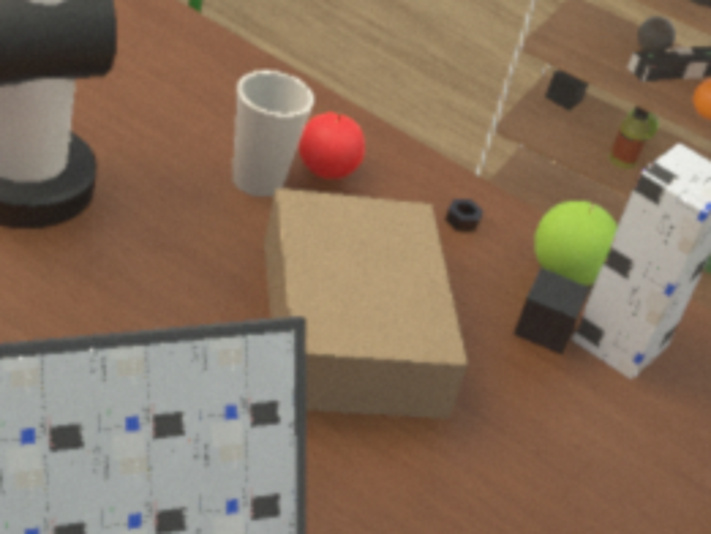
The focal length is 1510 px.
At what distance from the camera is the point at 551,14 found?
112.79 inches

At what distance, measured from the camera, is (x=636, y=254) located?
1.304 metres

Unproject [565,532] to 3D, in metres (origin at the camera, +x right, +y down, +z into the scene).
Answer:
(0.169, 0.214, 1.208)

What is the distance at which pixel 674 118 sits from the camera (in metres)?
2.674

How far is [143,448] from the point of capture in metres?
1.024

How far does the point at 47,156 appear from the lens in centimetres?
134.0

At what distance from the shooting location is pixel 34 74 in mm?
1265

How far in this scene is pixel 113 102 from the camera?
1524 mm

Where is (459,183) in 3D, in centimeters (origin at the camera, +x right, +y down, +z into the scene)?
(10.7, -8.5, 154.1)

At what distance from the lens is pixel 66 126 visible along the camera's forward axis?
4.396ft

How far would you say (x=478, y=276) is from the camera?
1434 millimetres
